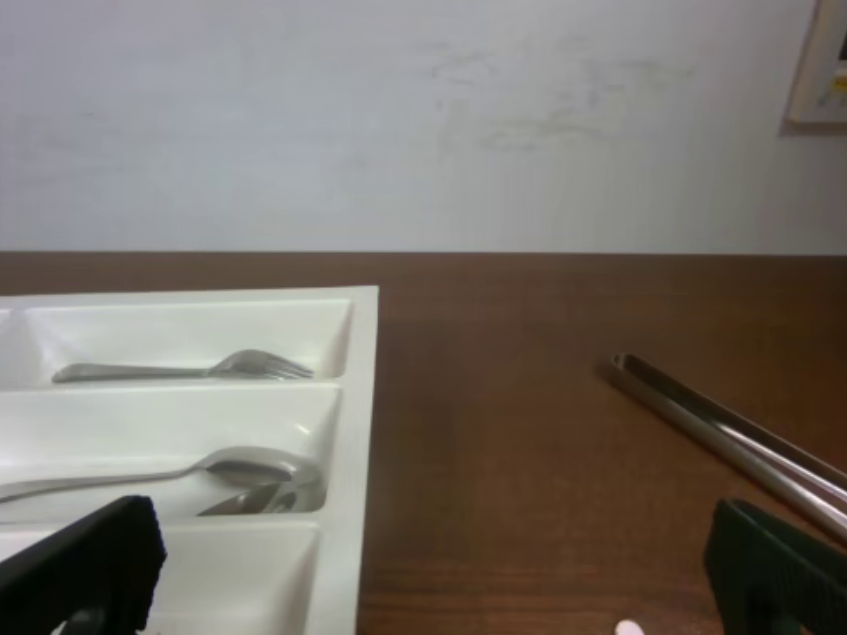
Pushing the fork @ [249, 364] leftward: does that bring it nearer the image centre? -> no
After a horizontal flip of this photo, the gripper would be on which side of the spoon @ [246, 466]: left or right? -> left
